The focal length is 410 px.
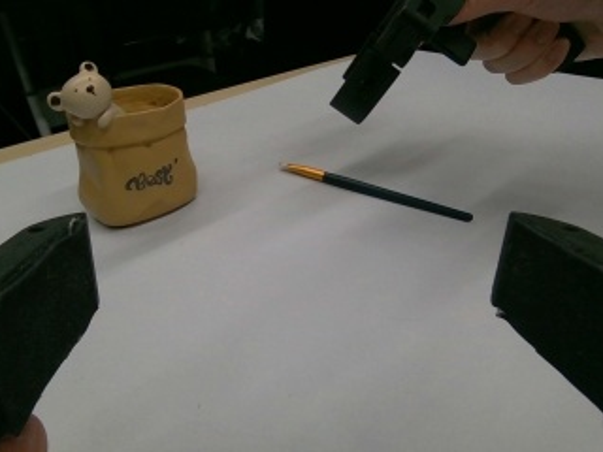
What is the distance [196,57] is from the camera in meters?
1.73

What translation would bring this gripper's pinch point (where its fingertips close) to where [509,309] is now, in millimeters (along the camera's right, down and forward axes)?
(44, 16, -22)

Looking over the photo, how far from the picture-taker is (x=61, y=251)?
7.5 cm

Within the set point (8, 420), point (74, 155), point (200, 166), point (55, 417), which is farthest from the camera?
point (74, 155)

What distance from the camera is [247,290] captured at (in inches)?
8.92

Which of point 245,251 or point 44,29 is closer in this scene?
point 245,251

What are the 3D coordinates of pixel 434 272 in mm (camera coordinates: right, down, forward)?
(75, 26, 241)

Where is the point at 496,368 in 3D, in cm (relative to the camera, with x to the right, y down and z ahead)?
(8.6, 6.3, 18.9)

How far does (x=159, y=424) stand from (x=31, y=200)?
238 millimetres

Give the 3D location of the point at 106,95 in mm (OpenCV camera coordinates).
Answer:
(-113, -76, 228)

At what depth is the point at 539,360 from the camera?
19.3 cm

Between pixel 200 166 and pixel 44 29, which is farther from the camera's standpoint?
pixel 44 29

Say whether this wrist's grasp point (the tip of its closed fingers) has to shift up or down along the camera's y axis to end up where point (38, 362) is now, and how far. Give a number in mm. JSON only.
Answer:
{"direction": "down", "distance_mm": 22}

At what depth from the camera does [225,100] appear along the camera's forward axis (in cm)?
49.4

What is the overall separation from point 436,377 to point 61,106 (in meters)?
0.24

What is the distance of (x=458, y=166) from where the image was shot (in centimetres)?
34.7

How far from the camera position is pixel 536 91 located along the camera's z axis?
19.90 inches

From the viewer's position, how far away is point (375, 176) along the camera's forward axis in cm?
33.6

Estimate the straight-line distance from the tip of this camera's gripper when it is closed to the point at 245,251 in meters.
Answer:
0.15

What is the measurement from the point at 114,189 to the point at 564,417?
261 mm

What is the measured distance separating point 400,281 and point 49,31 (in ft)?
5.35

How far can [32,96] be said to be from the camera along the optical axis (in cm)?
138.5

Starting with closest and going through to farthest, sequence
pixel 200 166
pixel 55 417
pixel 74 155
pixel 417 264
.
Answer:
1. pixel 55 417
2. pixel 417 264
3. pixel 200 166
4. pixel 74 155

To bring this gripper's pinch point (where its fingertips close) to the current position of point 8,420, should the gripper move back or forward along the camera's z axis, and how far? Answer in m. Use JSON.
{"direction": "back", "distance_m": 0.052}

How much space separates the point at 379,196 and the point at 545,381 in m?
0.16

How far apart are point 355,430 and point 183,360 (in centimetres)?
8.2
